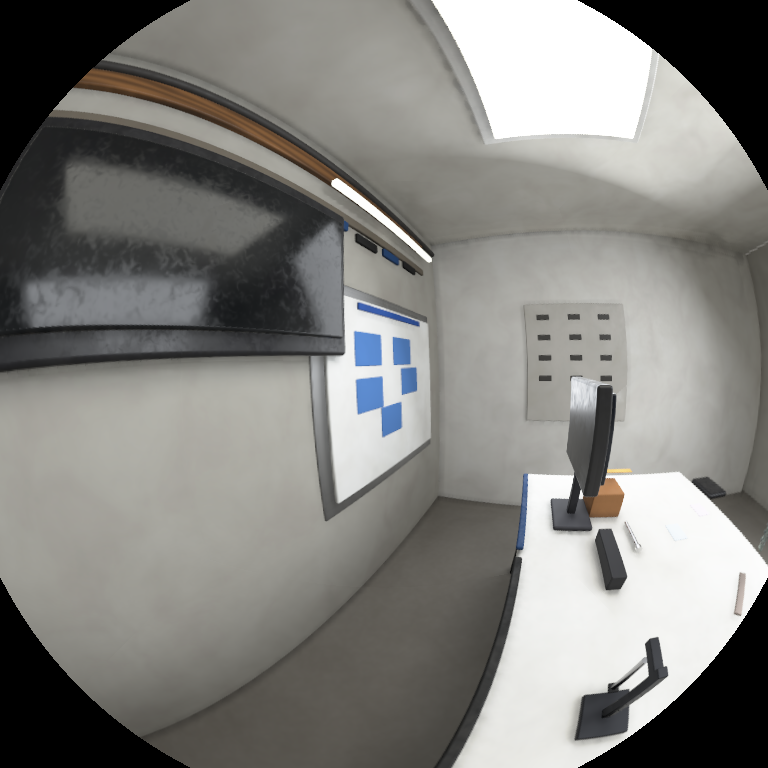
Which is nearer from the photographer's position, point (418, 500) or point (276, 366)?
point (276, 366)

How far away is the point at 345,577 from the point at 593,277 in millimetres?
2998

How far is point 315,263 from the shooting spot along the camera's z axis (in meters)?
0.90

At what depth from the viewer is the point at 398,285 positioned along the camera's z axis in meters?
1.76

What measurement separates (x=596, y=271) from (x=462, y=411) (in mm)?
1901

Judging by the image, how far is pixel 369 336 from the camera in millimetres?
1365

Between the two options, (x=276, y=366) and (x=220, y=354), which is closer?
(x=220, y=354)

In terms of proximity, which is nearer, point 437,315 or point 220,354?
point 220,354

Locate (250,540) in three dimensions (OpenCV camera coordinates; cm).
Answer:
(-49.3, 57.8, 74.7)

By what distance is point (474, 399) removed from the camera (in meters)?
2.35

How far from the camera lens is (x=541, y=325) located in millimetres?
1956

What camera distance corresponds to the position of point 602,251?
1.55m

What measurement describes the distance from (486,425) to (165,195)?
2.63 meters

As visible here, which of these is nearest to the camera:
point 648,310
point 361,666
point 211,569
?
point 211,569

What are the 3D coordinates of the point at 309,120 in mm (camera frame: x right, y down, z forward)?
(-366, -1293, 759)

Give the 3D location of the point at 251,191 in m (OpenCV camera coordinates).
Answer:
(-0.437, -0.634, 0.609)

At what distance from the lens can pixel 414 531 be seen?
6.541ft

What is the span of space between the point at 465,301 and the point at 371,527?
2079 mm

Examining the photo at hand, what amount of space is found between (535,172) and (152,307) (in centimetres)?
204.0

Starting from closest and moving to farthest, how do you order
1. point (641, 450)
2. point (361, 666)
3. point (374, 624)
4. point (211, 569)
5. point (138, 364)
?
point (138, 364), point (211, 569), point (361, 666), point (374, 624), point (641, 450)

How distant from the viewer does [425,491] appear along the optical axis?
7.410 ft

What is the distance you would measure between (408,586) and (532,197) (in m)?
2.89

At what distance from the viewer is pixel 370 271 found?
144.7 centimetres
